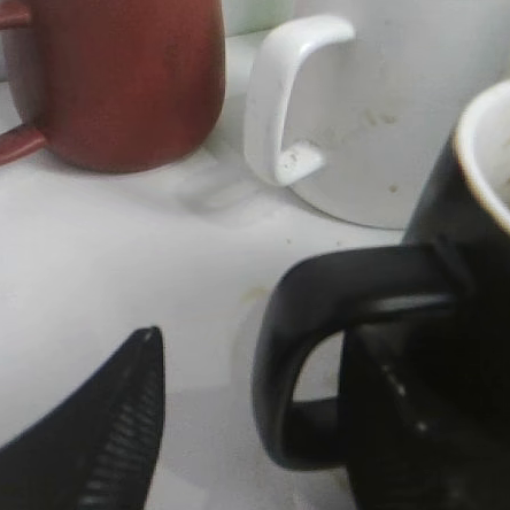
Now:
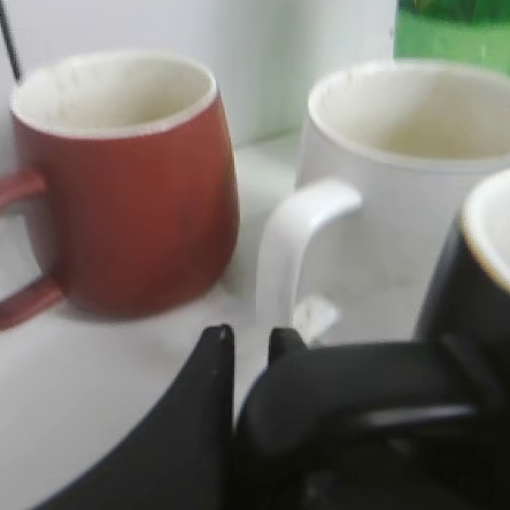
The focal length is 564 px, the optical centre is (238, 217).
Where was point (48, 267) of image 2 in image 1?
[31, 111]
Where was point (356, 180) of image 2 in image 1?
[351, 14]
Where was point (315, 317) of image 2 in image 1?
[301, 161]
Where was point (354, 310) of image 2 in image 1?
[338, 157]
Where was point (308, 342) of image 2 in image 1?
[292, 185]
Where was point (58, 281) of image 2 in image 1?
[41, 129]
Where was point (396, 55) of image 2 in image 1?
out of view
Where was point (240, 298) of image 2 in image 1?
[224, 162]
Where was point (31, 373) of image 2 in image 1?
[15, 216]
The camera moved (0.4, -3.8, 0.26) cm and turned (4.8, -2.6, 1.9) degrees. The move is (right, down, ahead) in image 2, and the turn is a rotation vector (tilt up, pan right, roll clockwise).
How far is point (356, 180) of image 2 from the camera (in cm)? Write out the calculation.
Match in image 1: (351, 14)
Lens distortion: small
Corrected for the turn = (351, 14) rotated by (-4.8, 2.6, -1.9) degrees = (369, 60)
Parallax in y = 60 - 180 = -120 px
Pixels from centre = 60 - 217 = -157 px
Depth = (focal length · move down - pixels from centre · move ahead) / parallax = (564 · (-3.8) - (-157) · 0.26) / (-120) = (-2143.2 - (-40.82)) / (-120) = -2102.38 / (-120) = 17.5 cm
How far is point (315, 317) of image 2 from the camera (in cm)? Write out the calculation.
Match in image 1: (301, 161)
Lens distortion: small
Corrected for the turn = (301, 161) rotated by (-4.8, 2.6, -1.9) degrees = (326, 206)
Parallax in y = 206 - 317 = -111 px
Pixels from centre = 206 - 217 = -11 px
Depth = (focal length · move down - pixels from centre · move ahead) / parallax = (564 · (-3.8) - (-11) · 0.26) / (-111) = (-2143.2 - (-2.86)) / (-111) = -2140.34 / (-111) = 19.3 cm
